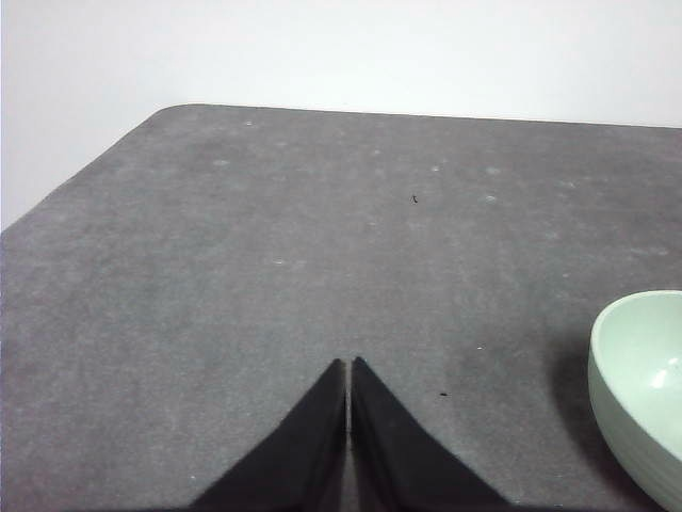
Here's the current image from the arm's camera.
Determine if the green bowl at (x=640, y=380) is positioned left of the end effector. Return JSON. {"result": false}
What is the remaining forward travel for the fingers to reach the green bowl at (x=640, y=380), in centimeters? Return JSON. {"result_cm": 12.0}
